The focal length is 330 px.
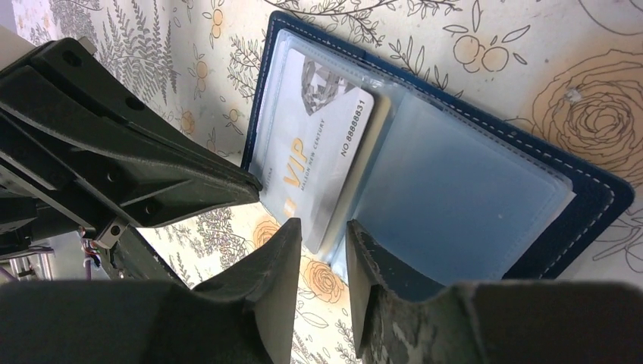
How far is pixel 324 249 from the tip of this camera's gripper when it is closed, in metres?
0.020

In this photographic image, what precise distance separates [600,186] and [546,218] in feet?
0.061

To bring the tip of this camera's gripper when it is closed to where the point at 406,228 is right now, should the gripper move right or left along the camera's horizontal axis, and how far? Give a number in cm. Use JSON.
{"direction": "right", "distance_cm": 3.4}

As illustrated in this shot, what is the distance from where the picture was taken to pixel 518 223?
0.102 metres

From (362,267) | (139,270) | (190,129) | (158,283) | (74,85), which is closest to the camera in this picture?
(158,283)

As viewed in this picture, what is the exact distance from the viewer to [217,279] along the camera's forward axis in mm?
80

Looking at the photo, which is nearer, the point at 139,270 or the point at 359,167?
the point at 359,167

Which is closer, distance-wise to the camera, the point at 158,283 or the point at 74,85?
the point at 158,283

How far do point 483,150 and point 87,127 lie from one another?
17.5 cm

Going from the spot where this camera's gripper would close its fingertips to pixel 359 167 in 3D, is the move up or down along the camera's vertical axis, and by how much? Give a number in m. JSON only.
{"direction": "up", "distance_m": 0.026}

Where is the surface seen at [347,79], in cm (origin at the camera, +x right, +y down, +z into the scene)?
(0.9, -4.3, 13.3)

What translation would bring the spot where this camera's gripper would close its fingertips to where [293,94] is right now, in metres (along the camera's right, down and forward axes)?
(-0.014, -0.061, 0.006)

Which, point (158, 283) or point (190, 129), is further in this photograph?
point (190, 129)

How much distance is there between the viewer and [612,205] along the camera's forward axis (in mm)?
96

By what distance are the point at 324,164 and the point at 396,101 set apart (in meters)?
0.043

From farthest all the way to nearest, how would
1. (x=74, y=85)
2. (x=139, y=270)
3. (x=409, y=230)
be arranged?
(x=139, y=270) > (x=74, y=85) > (x=409, y=230)

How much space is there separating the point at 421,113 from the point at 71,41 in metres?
0.175

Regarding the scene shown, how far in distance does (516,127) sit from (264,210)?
0.145 meters

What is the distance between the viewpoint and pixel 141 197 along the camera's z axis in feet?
0.603

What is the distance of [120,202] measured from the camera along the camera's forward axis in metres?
0.185

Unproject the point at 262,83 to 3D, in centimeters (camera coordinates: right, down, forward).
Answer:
(-3.4, -5.6, 17.8)

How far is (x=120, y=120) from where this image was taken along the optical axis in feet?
0.556

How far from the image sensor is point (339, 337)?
0.186 meters

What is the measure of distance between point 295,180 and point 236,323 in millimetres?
120

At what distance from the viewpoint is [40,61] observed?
153 millimetres

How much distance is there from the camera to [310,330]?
201 mm

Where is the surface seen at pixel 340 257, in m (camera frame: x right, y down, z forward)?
(0.008, 0.035, 0.160)
